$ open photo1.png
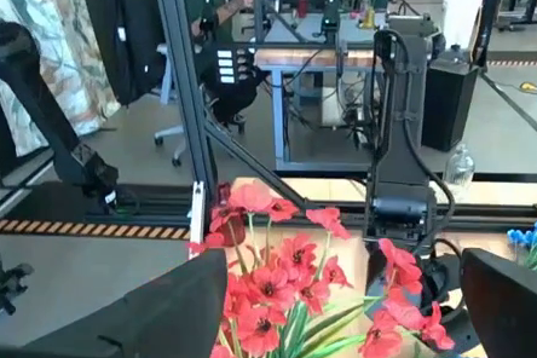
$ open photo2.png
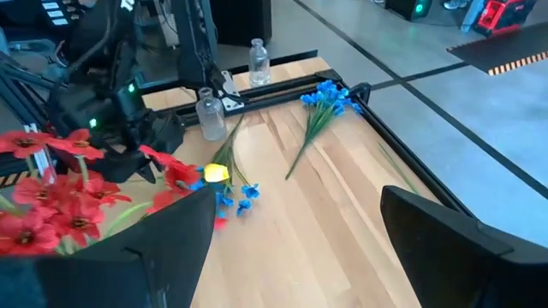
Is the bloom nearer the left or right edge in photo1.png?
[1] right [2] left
1
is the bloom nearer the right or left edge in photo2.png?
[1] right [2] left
2
